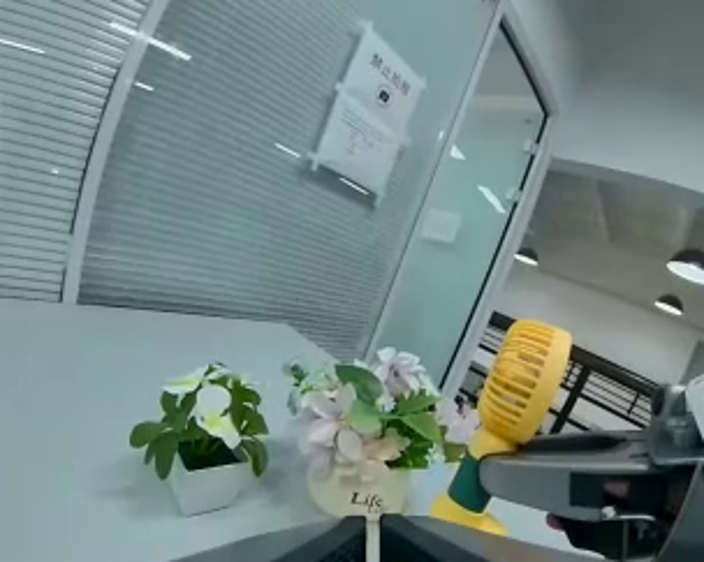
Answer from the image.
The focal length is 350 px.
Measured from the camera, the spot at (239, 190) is 0.913 m away.
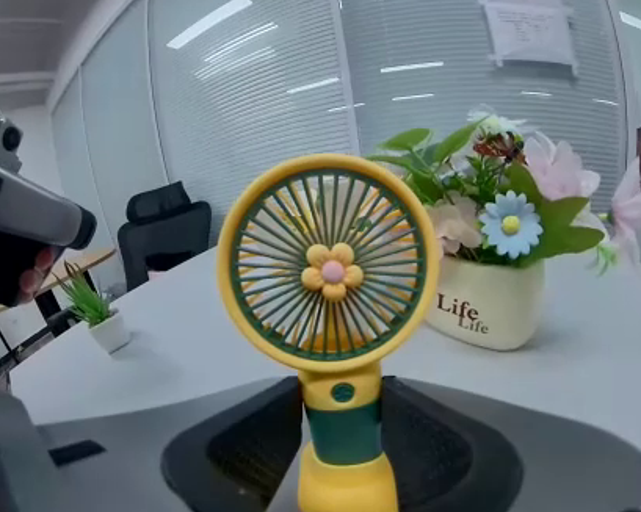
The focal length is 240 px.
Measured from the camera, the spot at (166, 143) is 1.155 m away.
